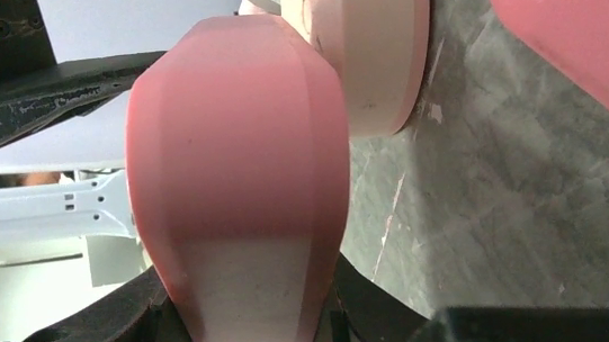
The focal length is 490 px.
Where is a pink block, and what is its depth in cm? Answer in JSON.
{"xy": [238, 120], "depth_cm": 7.2}
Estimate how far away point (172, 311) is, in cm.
9.6
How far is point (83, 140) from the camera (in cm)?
81.6
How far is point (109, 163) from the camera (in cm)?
84.7
